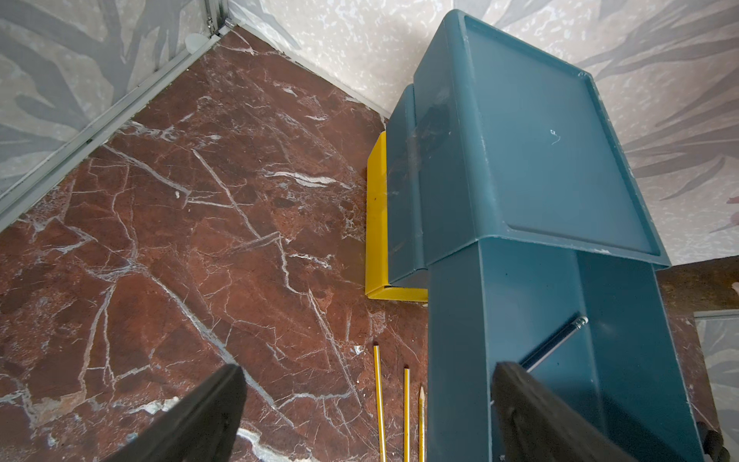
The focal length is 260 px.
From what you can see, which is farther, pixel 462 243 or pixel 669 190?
pixel 669 190

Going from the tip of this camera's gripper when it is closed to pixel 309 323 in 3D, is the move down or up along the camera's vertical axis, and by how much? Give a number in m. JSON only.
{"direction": "down", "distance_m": 0.057}

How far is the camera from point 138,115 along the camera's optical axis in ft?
1.085

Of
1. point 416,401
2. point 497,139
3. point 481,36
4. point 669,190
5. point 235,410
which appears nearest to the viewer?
point 235,410

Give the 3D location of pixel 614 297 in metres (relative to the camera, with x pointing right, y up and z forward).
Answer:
(0.233, -0.060, 0.243)

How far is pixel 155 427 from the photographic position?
0.215ft

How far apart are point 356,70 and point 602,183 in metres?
0.406

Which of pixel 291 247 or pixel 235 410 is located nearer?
pixel 235 410

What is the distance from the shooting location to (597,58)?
347 millimetres

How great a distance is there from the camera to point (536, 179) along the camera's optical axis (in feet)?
0.630

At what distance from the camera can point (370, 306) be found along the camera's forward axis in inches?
13.66

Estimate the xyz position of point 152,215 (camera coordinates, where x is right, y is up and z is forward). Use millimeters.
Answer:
(-248, 16, 297)

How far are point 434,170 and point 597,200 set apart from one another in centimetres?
13.4

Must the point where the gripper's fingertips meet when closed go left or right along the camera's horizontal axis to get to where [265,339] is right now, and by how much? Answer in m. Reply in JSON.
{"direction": "left", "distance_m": 0.115}

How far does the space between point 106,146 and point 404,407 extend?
46.1cm

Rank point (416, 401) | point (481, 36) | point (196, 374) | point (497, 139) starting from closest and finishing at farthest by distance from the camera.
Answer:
1. point (497, 139)
2. point (481, 36)
3. point (196, 374)
4. point (416, 401)

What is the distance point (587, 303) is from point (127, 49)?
0.640 metres

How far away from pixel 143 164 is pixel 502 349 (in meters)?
0.429

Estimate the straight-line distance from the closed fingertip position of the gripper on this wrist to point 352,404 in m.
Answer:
0.248

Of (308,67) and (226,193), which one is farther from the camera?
(308,67)

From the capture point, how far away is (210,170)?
1.106 ft

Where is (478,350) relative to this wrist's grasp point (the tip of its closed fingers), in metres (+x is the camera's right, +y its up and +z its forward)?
(0.065, -0.015, 0.056)

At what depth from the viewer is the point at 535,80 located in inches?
9.59

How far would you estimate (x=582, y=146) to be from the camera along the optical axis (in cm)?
23.3

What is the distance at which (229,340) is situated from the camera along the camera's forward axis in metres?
0.281

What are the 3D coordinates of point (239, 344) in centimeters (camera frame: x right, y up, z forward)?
(-14.0, -11.7, 28.3)

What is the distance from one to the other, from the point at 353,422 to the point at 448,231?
0.788 ft
